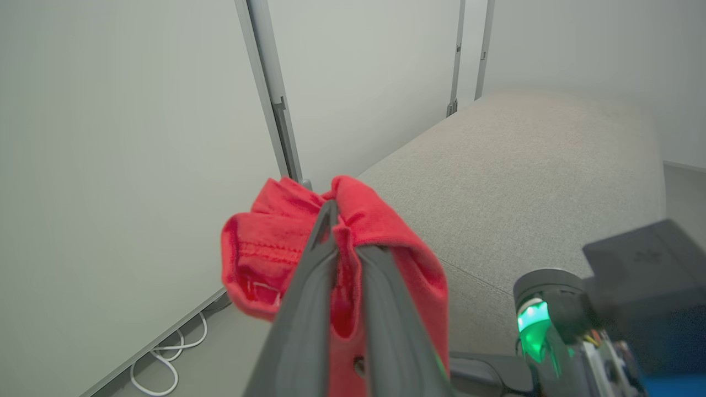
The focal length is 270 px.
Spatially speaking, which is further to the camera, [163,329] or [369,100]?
[369,100]

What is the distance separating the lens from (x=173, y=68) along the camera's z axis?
495 millimetres

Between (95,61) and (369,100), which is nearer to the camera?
(95,61)

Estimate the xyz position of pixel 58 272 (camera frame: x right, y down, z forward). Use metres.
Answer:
(-0.524, 0.145, 0.444)

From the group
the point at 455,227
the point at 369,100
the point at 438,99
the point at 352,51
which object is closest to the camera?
the point at 455,227

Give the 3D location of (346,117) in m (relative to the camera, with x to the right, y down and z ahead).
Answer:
(-0.023, -0.245, 0.898)

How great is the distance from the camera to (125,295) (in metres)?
0.54

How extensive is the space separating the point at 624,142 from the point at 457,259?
0.55 m

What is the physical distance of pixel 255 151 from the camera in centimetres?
68.2

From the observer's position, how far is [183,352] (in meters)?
0.66

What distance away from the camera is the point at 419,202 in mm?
495

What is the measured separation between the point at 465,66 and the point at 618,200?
1148 millimetres

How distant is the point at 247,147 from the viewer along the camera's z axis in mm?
664

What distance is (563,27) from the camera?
985mm

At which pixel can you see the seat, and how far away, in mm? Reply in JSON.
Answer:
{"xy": [524, 166], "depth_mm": 533}

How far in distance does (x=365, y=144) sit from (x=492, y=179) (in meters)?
0.58

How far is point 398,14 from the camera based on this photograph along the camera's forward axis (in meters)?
0.93

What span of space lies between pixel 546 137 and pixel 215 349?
3.172 ft
